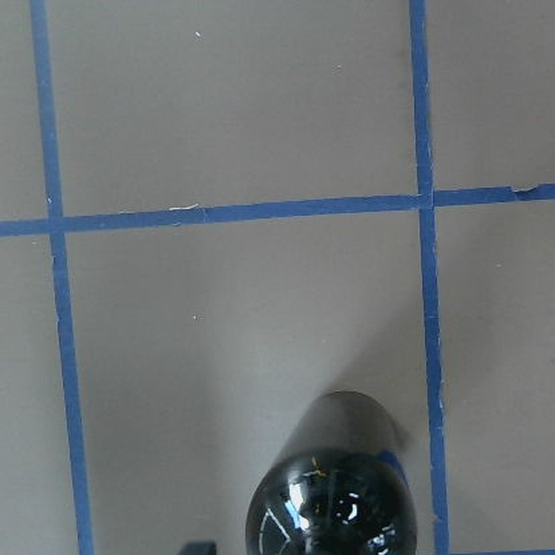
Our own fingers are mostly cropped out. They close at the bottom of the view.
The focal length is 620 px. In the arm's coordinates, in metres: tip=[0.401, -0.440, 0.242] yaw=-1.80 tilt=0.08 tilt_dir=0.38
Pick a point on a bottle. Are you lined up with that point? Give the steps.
Bottle: pixel (330, 530)
Going straight down, the gripper lands at: (395, 401)
Offset right in the picture ≈ -0.026 m
Offset up in the picture ≈ -0.021 m
Picture right, in the arm's axes = (cos(yaw), sin(yaw)) = (cos(-1.80), sin(-1.80)) = (-0.227, -0.974)
Picture up, in the arm's axes = (-sin(yaw), cos(yaw)) = (0.974, -0.227)
Move = offset right · picture right + offset up · picture up = -0.026 · (-0.227, -0.974) + (-0.021) · (0.974, -0.227) = (-0.015, 0.030) m
Goal = tip + move = (0.401, -0.440) + (-0.015, 0.030) = (0.386, -0.410) m
Length of the move = √((-0.015)² + 0.030²) = 0.034 m
Lined up (within 0.02 m)? 0.034 ≥ 0.02, so no
